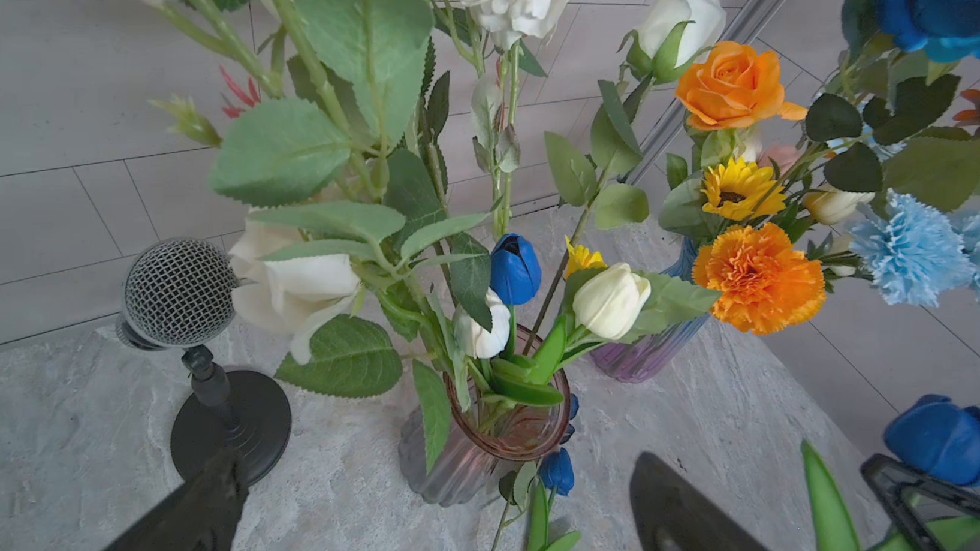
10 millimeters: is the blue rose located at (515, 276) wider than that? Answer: yes
